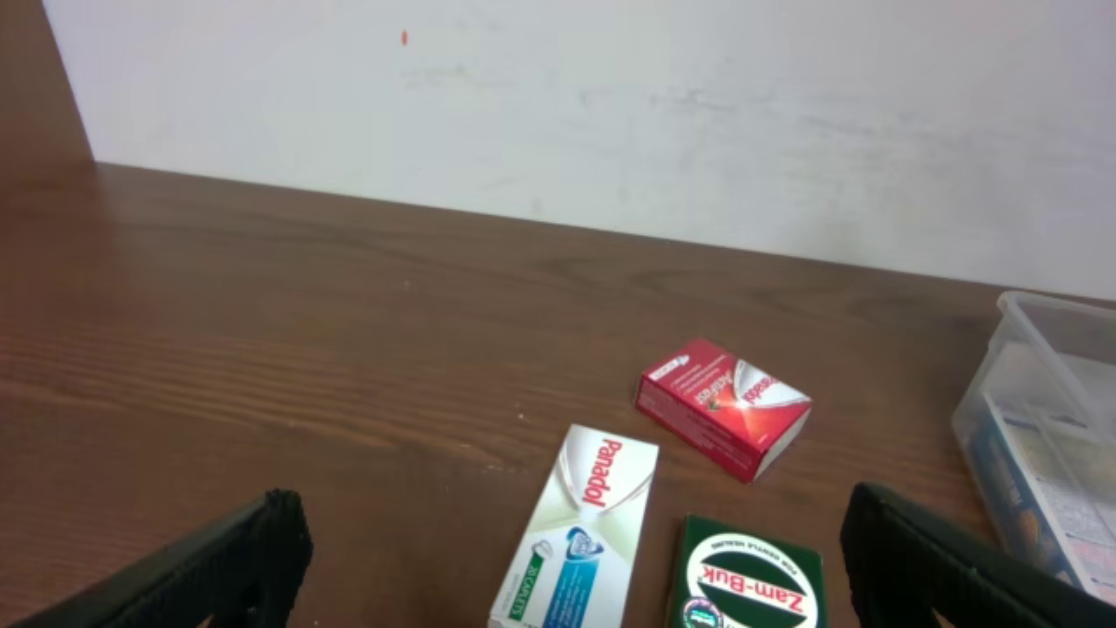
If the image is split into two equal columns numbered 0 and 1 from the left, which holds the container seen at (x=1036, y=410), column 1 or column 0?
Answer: column 1
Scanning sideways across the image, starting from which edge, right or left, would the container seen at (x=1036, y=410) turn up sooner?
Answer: right
